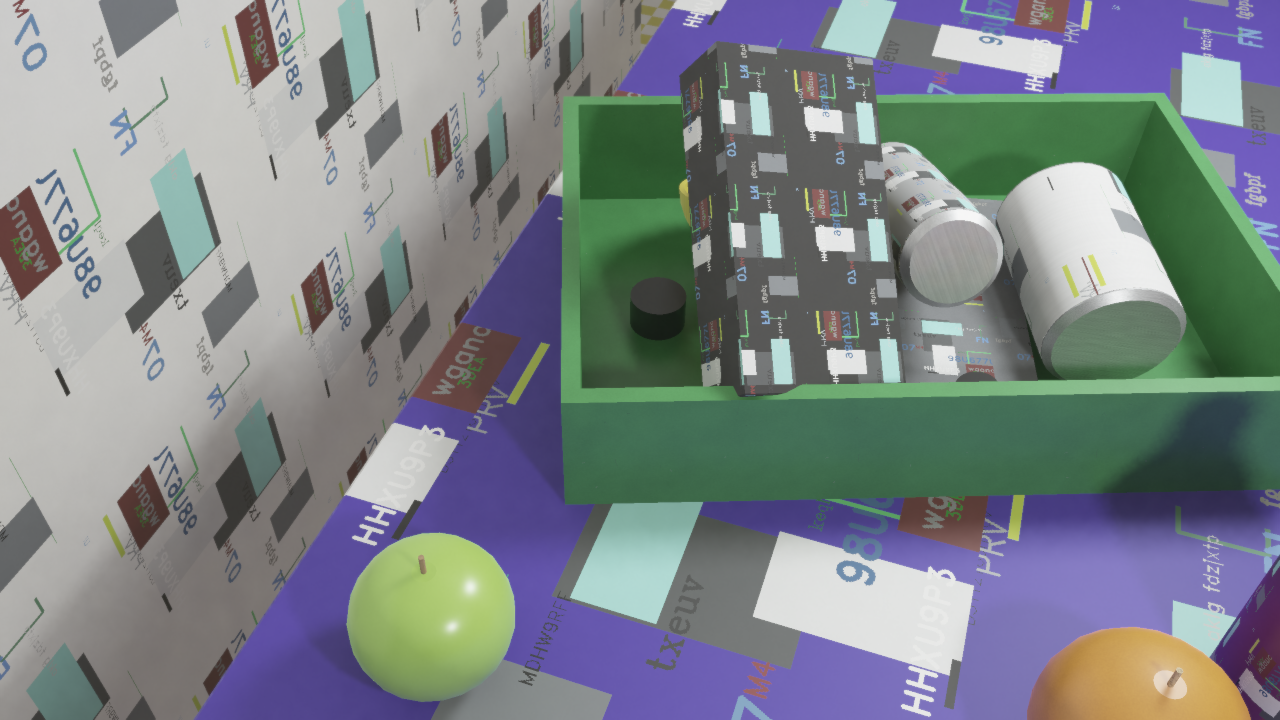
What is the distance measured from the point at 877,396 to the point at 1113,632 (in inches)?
5.65

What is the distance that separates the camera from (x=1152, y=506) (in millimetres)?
594

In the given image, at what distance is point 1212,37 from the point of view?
36.97 inches

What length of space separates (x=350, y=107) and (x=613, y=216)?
34.8 cm

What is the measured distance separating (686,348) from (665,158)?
146 mm

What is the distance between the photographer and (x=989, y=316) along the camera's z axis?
657 mm

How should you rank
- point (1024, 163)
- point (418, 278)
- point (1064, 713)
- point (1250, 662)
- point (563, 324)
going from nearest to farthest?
point (1064, 713)
point (1250, 662)
point (563, 324)
point (1024, 163)
point (418, 278)

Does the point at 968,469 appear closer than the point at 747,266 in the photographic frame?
No

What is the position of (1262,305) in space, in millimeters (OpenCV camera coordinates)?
(330, -29, 617)

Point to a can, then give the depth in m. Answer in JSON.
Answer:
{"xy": [936, 232], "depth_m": 0.578}

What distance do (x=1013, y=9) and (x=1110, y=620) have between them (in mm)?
596

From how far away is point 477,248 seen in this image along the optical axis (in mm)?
1335

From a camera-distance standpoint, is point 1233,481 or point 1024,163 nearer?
point 1233,481

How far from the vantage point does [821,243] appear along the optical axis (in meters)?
0.56

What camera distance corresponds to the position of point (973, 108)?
72.7 cm

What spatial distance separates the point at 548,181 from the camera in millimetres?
1513

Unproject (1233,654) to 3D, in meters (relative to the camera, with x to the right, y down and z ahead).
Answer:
(0.252, 0.125, 0.493)

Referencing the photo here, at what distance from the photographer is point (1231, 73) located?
0.90m
